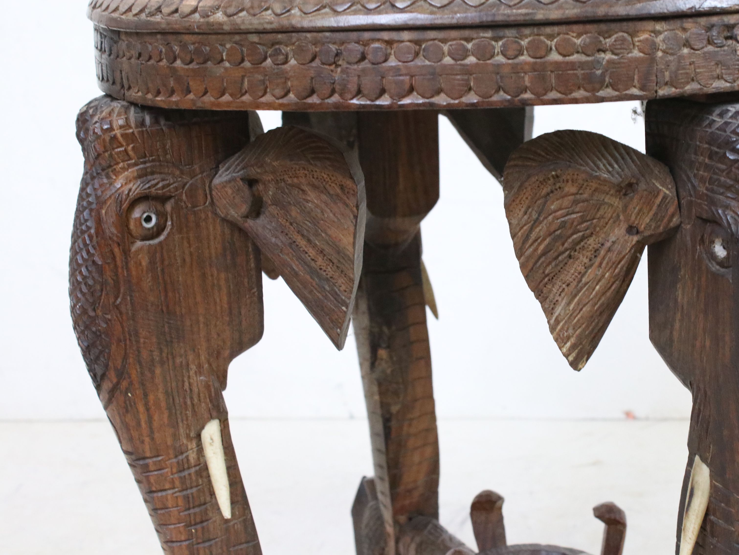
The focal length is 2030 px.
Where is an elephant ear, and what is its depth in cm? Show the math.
Position in the image: (583, 227)
Opposite edges: (575, 367), (590, 133)
Size in the image = sqrt((590 - 575)**2 + (367 - 133)**2) = 234 px
Real size ~ 12.2 cm
Distance = focal length * real size / size in the image = 2030 * 12.2 / 234 = 105.8 cm
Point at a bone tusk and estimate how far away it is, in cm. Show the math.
Position in the image: (216, 464)
Opposite edges: (209, 420), (226, 518)
Size in the image = sqrt((226 - 209)**2 + (518 - 420)**2) = 99 px
Real size ~ 5.5 cm
Distance = focal length * real size / size in the image = 2030 * 5.5 / 99 = 112.8 cm
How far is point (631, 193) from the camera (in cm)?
104.5
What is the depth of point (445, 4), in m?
0.98
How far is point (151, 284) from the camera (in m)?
1.09
